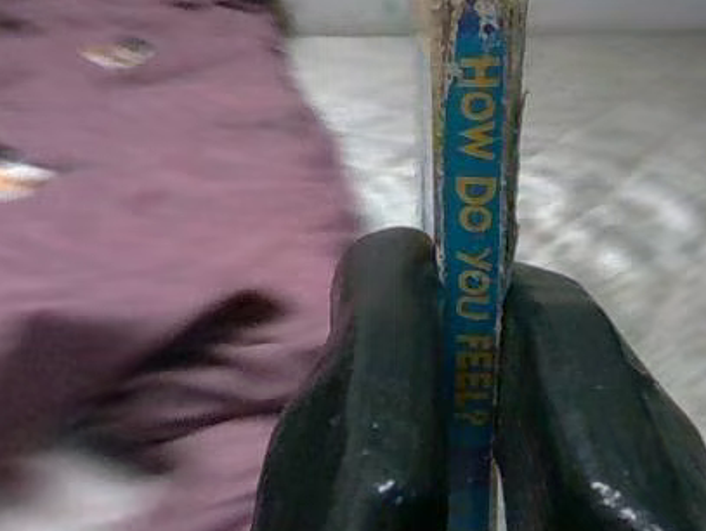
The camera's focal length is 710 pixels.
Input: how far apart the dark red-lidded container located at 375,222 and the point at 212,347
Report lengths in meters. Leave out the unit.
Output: No dark red-lidded container in view.
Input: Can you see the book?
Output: Yep.
